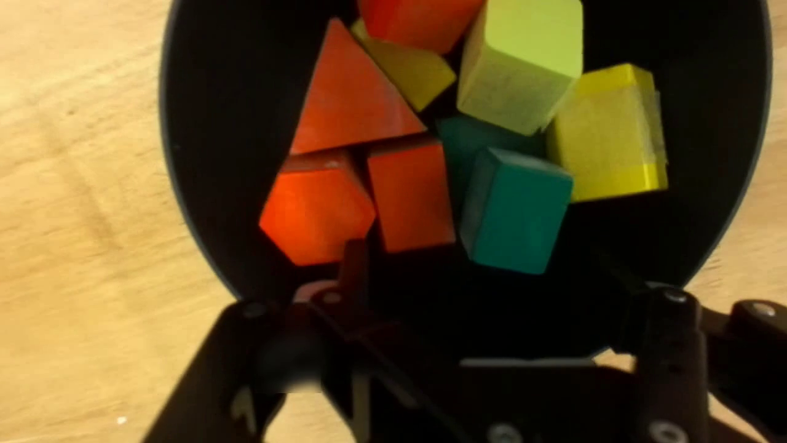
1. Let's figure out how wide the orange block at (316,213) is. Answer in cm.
Around 3.9cm.
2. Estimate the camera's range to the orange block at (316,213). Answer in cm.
Around 15.1cm.
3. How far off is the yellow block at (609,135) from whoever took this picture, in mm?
Around 140mm.
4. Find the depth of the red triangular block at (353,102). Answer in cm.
Around 14.7cm.
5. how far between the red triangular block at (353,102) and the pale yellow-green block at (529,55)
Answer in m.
Around 0.056m.
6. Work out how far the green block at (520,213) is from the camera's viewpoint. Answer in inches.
Around 5.3in.
